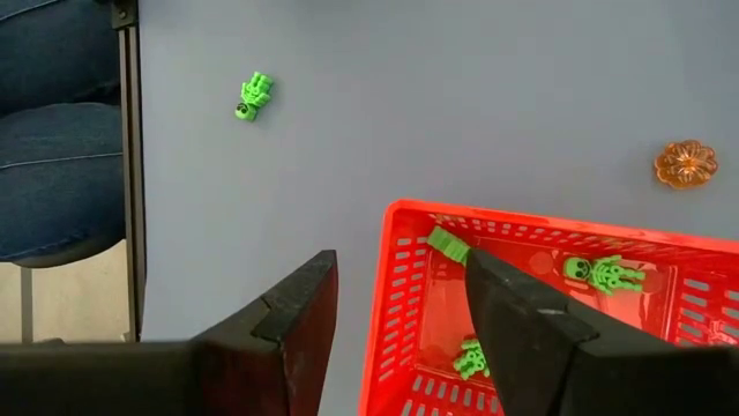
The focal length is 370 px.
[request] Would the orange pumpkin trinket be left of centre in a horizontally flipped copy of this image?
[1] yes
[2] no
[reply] 1
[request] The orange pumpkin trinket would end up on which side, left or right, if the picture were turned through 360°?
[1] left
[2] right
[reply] 2
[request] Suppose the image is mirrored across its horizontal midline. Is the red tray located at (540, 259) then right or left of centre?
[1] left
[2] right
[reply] 2
